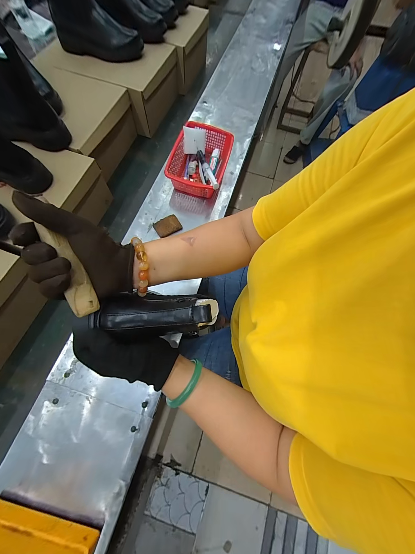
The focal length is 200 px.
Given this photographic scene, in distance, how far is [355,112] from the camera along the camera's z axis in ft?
3.79

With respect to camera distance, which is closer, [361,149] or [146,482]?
[361,149]

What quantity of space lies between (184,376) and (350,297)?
0.21 meters

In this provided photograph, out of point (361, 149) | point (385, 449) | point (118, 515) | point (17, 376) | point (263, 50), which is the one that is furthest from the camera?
point (263, 50)

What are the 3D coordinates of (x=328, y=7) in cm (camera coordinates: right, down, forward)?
(74.2, -165.3, 120.0)

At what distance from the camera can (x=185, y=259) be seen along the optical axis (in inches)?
10.34

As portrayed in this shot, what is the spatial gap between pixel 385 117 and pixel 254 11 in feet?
4.55

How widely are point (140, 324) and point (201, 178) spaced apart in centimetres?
50.6

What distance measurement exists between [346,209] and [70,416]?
55.5 cm

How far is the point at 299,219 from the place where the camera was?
0.20 meters

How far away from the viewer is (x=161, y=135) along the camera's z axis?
669 mm

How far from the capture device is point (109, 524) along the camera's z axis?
34.0 centimetres

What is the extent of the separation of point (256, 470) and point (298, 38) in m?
2.07

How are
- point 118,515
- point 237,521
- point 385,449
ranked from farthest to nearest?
point 237,521 → point 118,515 → point 385,449

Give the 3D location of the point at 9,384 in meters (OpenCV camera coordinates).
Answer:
(-0.415, 0.225, 0.408)

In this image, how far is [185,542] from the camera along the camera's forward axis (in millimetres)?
918

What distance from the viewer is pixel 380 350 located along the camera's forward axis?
146mm

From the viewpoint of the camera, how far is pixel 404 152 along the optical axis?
5.94 inches

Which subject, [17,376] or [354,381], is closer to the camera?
[354,381]

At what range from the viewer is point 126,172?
0.60m

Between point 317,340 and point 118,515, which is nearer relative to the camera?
point 317,340

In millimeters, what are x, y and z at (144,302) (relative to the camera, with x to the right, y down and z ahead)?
(-79, 32, 246)

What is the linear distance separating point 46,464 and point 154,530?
3.244 ft
